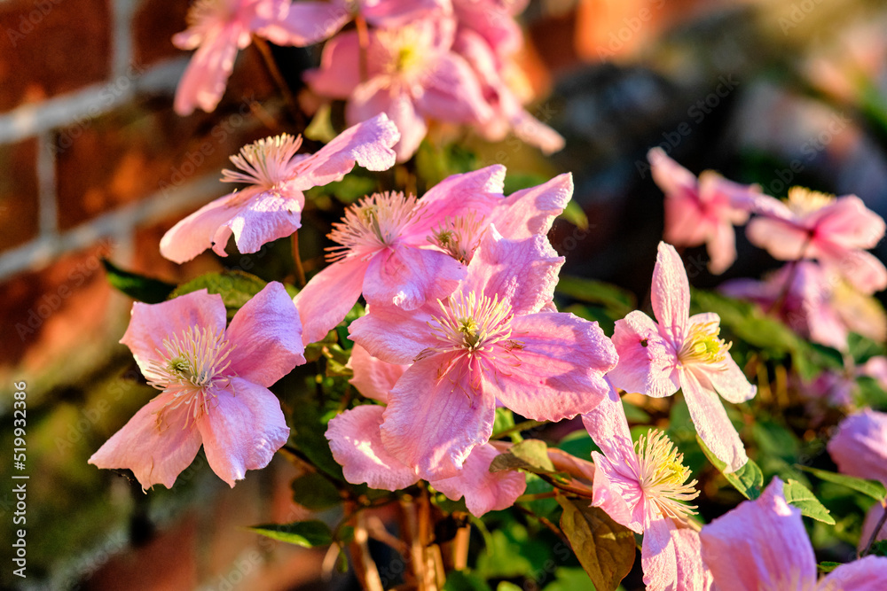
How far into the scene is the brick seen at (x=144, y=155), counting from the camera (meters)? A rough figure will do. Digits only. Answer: 0.60
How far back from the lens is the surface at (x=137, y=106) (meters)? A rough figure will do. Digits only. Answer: 0.59
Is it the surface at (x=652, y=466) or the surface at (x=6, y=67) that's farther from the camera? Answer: surface at (x=6, y=67)
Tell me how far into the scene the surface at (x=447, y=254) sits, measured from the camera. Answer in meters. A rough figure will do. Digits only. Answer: 0.38
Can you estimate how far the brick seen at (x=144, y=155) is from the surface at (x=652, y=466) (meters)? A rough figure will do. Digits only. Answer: 0.38
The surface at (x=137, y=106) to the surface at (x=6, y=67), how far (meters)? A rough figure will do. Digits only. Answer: 0.09
